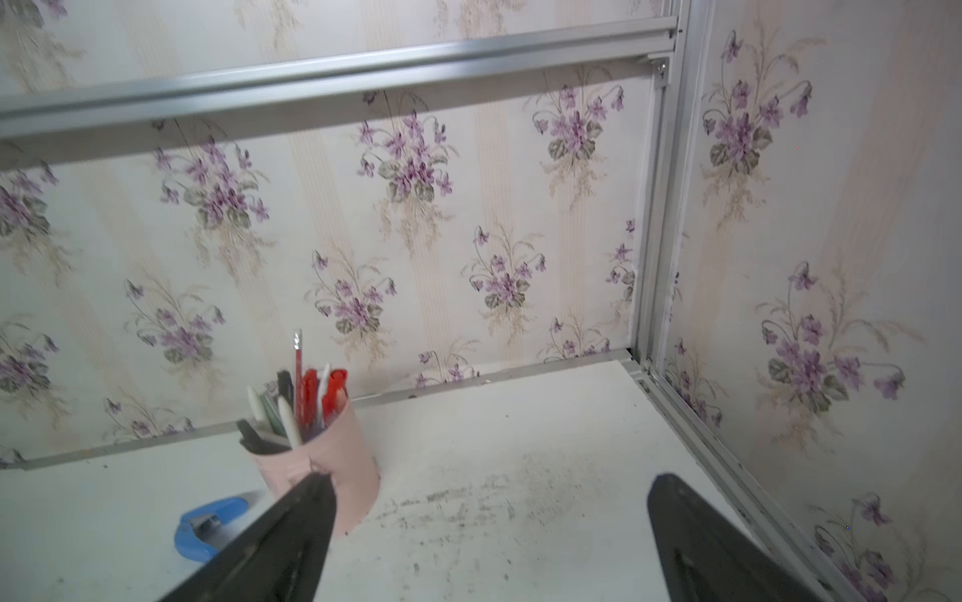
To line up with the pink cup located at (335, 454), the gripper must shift left.
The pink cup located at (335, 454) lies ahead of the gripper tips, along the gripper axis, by 0.162 metres.
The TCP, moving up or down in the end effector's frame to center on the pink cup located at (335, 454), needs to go 0.179 metres down.
